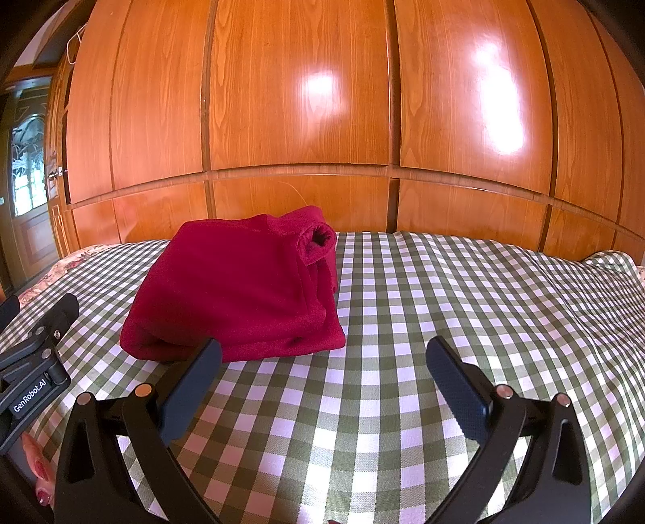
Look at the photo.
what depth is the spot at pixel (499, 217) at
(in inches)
Around 15.7 in.
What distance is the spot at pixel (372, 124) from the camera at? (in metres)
Around 0.367 m.
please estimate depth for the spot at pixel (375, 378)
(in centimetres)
Around 18.0 cm.
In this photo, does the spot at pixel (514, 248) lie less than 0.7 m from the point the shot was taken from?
Yes.
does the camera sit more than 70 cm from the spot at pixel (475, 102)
No.
